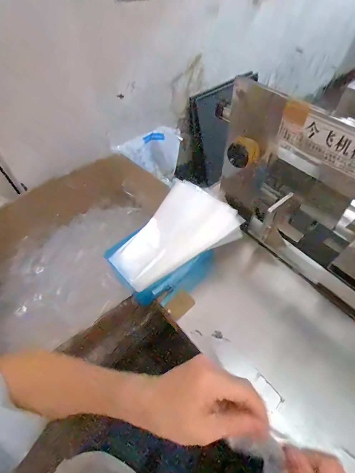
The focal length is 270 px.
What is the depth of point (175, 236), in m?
0.506
